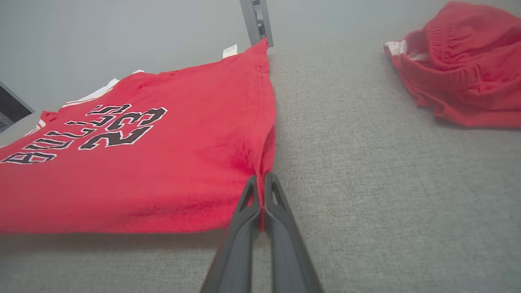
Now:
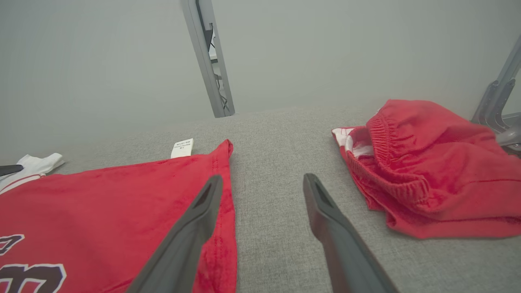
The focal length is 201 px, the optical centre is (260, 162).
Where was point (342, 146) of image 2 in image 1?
[395, 55]
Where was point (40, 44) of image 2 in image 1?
out of view
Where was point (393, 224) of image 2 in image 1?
[441, 111]
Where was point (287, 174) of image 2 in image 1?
[337, 83]
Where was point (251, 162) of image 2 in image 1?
[300, 76]
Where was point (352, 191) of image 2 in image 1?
[401, 94]
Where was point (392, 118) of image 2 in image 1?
[452, 18]
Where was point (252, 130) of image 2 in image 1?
[299, 52]
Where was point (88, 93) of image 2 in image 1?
[134, 36]
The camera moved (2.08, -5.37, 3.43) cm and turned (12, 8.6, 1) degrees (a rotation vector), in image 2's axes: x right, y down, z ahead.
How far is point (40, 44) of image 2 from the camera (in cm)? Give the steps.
In image 1: out of view, so can't triangulate
Depth by eye ≈ 49.8 cm
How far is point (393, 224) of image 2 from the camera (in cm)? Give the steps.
In image 1: (441, 111)
Lens distortion: too large to triangulate
Depth by eye ≈ 15.2 cm
